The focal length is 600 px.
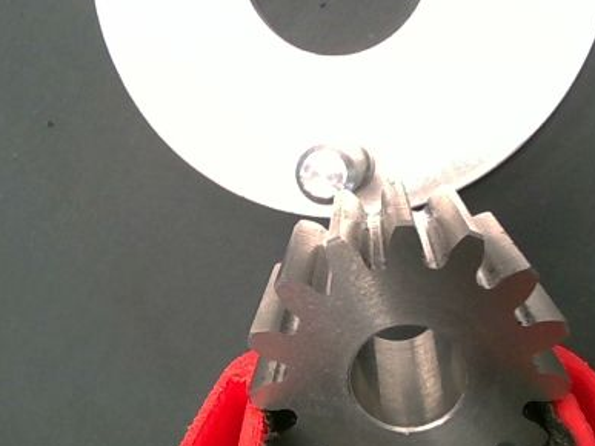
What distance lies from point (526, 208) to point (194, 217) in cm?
9.9

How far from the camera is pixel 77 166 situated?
19.2cm

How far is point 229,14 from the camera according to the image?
16.7cm

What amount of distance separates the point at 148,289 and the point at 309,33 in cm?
9.4

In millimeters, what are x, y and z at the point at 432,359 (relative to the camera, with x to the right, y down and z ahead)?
(20, 20, 86)

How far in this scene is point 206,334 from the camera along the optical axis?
0.630ft

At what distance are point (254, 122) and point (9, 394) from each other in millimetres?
131

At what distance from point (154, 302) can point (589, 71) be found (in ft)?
0.480

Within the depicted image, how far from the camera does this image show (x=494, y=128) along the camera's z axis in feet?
0.515

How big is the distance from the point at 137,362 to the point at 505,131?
0.447ft

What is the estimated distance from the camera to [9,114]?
19.4 centimetres

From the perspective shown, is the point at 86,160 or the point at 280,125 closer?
the point at 280,125

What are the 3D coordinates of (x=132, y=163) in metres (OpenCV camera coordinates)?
(-0.050, -0.018, 0.187)

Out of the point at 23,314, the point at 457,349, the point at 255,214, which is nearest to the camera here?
the point at 457,349

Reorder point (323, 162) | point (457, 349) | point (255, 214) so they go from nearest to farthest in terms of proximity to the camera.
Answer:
point (457, 349) → point (323, 162) → point (255, 214)

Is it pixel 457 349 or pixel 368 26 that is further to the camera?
pixel 368 26

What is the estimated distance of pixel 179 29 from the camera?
0.171m

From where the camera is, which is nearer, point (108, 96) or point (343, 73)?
point (343, 73)

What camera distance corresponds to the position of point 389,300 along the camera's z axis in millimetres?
72

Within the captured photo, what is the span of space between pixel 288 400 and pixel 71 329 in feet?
0.482

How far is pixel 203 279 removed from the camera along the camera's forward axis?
0.189 m

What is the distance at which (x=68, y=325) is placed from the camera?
0.666 feet

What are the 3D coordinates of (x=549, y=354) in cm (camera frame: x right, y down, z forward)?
(3.3, 1.7, 7.6)
